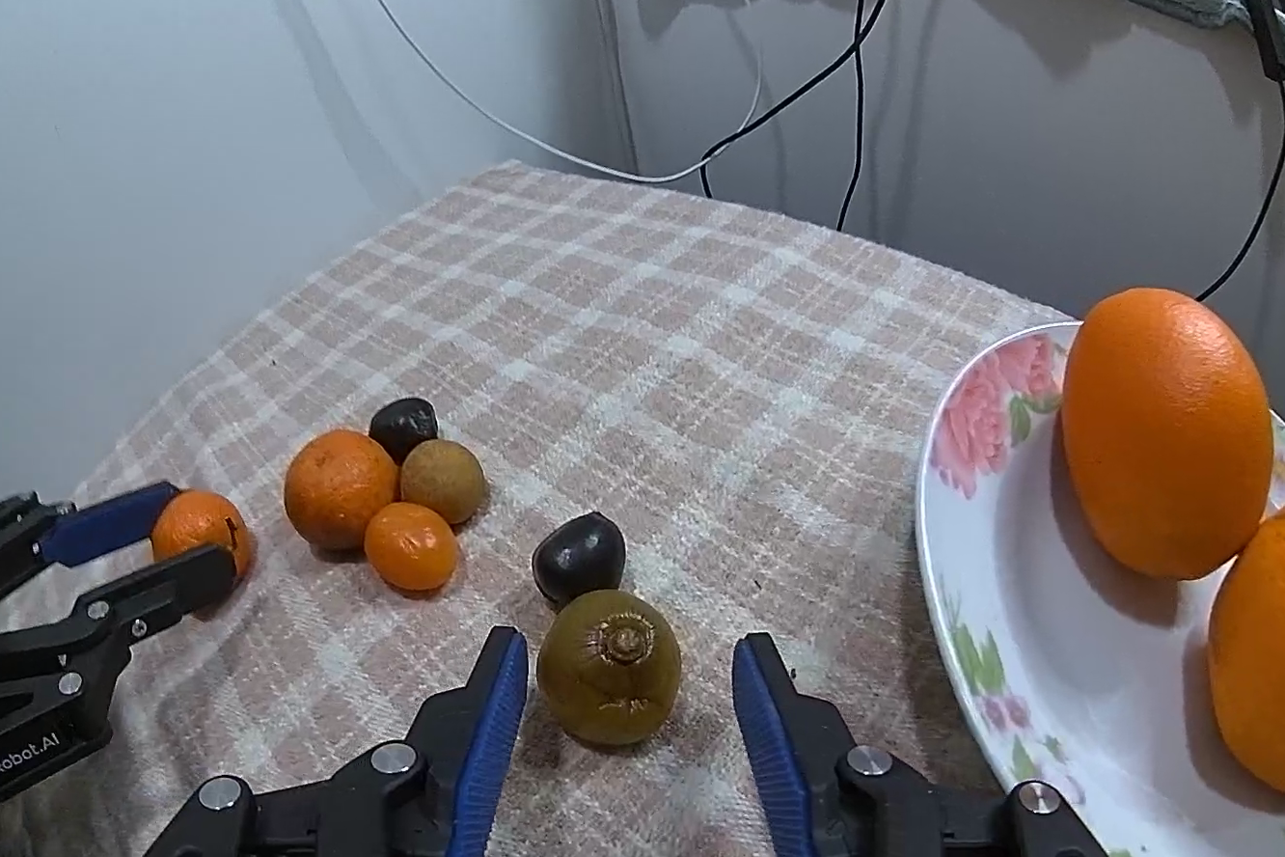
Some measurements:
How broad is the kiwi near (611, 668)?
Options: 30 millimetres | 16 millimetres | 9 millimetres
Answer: 30 millimetres
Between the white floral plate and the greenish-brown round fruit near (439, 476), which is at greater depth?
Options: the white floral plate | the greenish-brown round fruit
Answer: the greenish-brown round fruit
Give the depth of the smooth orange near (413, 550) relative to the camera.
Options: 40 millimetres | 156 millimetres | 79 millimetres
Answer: 156 millimetres
